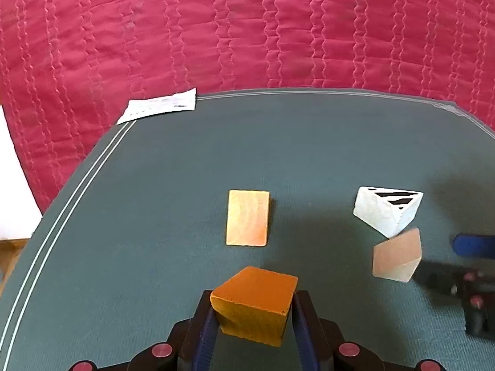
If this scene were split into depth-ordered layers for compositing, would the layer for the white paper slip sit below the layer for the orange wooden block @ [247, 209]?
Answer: Yes.
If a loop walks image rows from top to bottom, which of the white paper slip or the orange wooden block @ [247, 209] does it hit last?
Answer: The orange wooden block.
